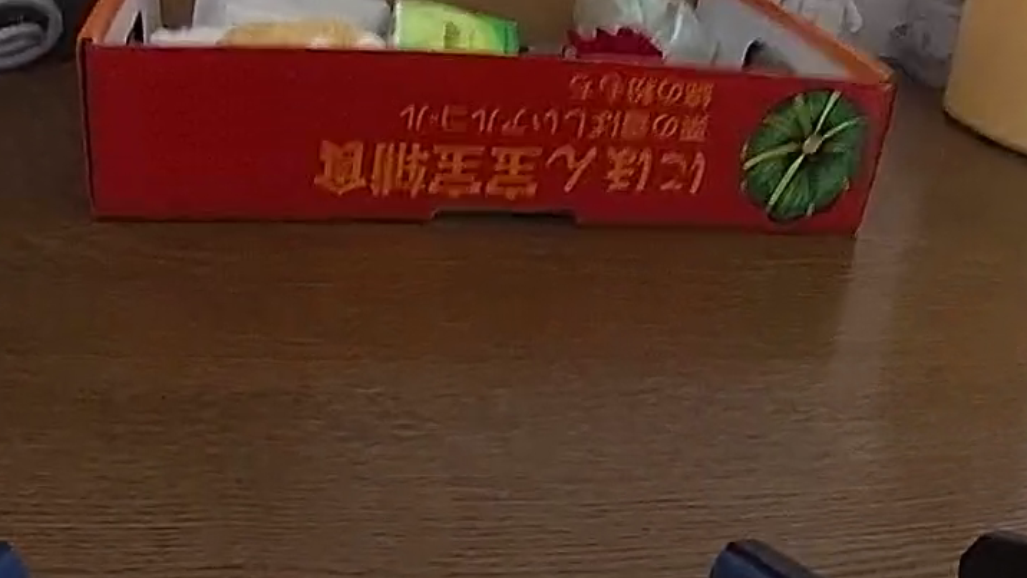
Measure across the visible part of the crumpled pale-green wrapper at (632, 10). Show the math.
Real size ≈ 7.0 cm
Edge pixels: (573, 5), (698, 16)
Size in the image = √((698 − 573)² + (16 − 5)²) = 125 px
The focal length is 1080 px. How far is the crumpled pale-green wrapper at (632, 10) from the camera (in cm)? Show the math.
Distance from the camera = focal length × real size / size in the image = 1080 × 7.0 / 125 = 60.5 cm
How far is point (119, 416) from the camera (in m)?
0.296
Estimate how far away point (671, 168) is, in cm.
41.2
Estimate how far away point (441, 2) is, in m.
0.589
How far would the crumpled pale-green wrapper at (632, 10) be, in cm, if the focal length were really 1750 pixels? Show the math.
Distance from the camera = focal length × real size / size in the image = 1750 × 7.0 / 125 = 98.0 cm
